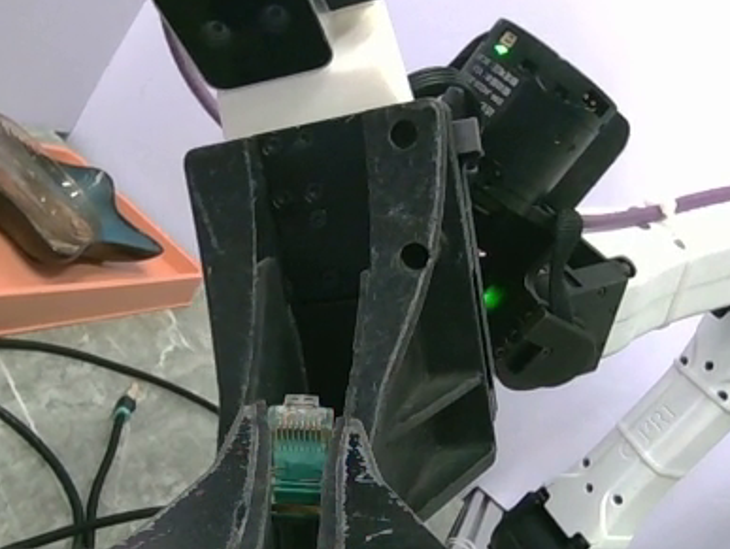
Next: the point at (572,149) or the point at (351,0), which is closer to the camera?
the point at (351,0)

How far away does the point at (287,263) sit from the point where this was shot?
21.5 cm

Between the point at (351,0) and the point at (613,121), what's the distance?
12.8 cm

Range to the point at (644,21)?
78.8 cm

Tell me the distance from the viewpoint to the point at (259,463).
11.0 cm

